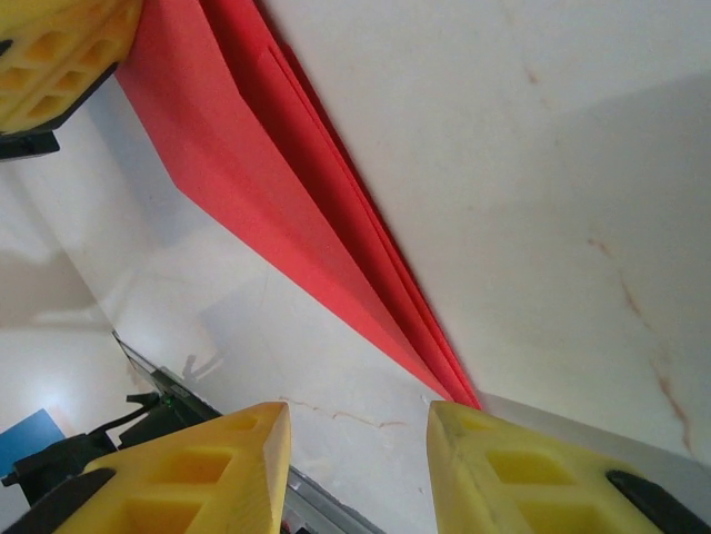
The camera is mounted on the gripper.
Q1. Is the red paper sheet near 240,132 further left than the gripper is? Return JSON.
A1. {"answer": true}

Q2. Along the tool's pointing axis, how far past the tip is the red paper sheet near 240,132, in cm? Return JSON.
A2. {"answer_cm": 4.5}

